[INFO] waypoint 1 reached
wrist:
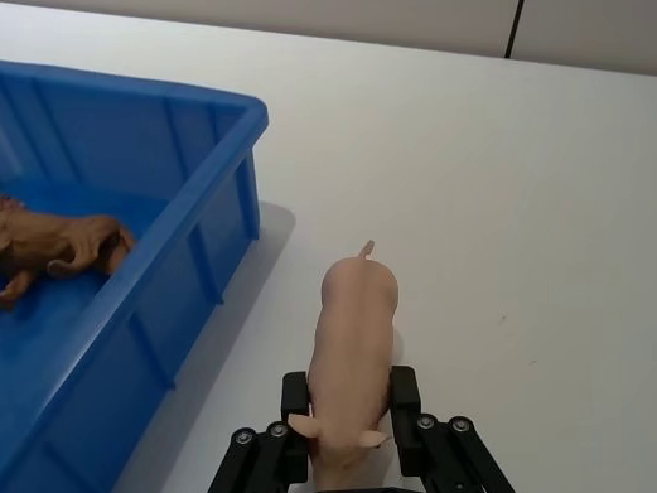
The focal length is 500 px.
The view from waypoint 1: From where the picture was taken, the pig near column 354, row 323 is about 7 inches away.
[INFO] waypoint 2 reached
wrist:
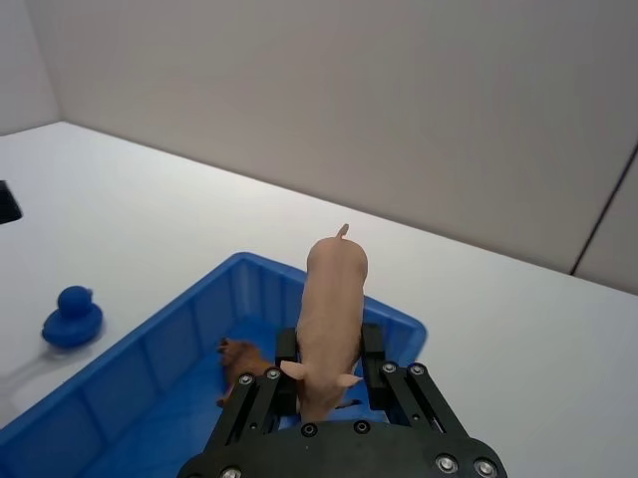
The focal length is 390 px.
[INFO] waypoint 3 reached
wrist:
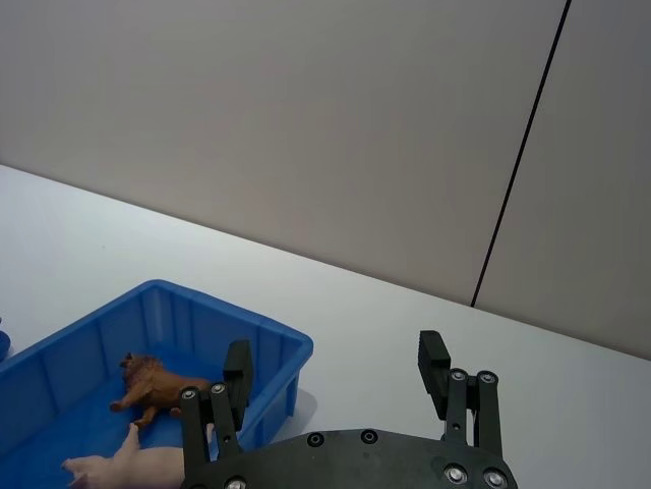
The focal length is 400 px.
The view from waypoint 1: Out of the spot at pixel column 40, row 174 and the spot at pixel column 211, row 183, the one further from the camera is the spot at pixel column 40, row 174.
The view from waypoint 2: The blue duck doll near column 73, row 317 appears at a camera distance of 13 inches.
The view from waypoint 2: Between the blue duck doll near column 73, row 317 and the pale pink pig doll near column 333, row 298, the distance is 11 inches.
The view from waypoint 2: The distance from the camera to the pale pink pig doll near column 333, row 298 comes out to 7 inches.
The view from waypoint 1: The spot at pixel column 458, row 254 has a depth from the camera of 10 inches.
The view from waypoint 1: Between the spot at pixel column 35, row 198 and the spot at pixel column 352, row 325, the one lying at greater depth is the spot at pixel column 35, row 198.
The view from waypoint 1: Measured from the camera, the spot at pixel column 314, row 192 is 12 inches away.
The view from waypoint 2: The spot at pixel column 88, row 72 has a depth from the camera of 28 inches.
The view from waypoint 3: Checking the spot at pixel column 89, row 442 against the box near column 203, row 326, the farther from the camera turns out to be the box near column 203, row 326.
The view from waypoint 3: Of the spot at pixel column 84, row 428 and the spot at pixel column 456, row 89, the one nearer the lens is the spot at pixel column 84, row 428.
